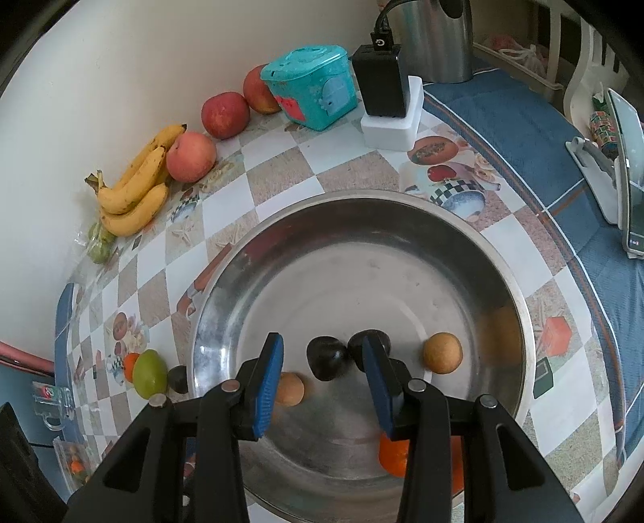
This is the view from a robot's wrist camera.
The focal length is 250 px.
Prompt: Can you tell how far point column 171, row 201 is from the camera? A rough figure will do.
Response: about 12 in

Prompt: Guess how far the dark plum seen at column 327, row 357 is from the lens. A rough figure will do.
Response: about 6 in

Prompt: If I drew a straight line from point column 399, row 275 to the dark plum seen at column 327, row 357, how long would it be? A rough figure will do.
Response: about 3 in

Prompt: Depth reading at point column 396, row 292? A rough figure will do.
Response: about 7 in

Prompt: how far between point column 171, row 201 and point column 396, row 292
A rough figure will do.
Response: about 13 in

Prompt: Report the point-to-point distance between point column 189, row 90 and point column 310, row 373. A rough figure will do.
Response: about 17 in

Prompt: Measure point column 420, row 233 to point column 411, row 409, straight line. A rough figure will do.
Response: about 5 in

